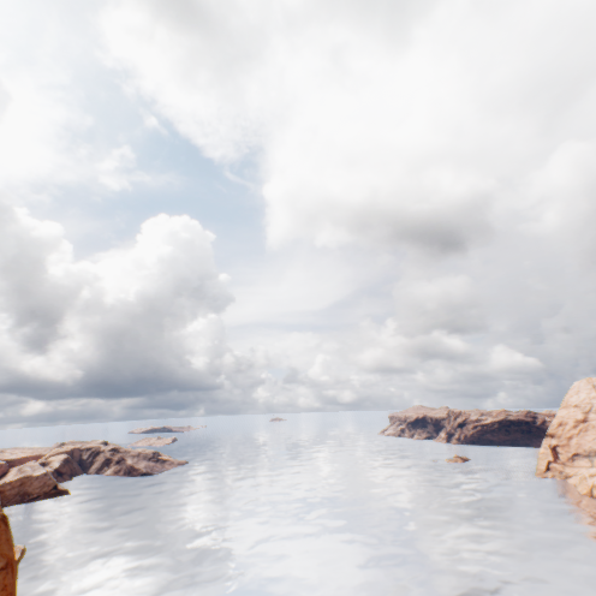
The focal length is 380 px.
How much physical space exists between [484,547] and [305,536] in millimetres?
30575

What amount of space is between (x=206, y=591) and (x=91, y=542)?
33329 millimetres

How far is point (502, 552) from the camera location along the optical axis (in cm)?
6144

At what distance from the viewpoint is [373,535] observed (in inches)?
2739

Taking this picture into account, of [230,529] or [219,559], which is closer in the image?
[219,559]

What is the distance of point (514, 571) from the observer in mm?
54869

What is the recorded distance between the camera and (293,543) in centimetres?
6643

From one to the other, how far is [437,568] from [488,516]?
97.6 ft

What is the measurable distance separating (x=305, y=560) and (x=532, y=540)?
1567 inches

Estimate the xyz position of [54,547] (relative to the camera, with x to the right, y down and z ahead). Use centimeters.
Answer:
(-4598, 4741, 6691)

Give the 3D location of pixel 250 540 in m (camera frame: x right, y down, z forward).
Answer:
(-9.14, 45.81, 68.55)

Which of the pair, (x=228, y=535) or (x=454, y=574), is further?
(x=228, y=535)

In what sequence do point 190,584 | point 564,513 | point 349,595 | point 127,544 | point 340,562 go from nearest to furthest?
point 349,595 < point 190,584 < point 340,562 < point 127,544 < point 564,513

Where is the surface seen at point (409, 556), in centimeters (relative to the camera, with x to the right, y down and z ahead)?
(1761, 4219, 6026)

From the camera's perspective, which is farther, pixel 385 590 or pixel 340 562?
pixel 340 562

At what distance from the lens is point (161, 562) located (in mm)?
59530

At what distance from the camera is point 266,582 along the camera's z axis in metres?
52.7

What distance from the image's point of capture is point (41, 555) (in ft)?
207

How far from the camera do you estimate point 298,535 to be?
70.4 m

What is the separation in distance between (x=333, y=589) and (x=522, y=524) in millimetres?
44648

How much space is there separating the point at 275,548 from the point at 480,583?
31.9 meters

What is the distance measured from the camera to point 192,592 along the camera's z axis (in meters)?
49.9

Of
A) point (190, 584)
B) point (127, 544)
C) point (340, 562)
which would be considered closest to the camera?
point (190, 584)
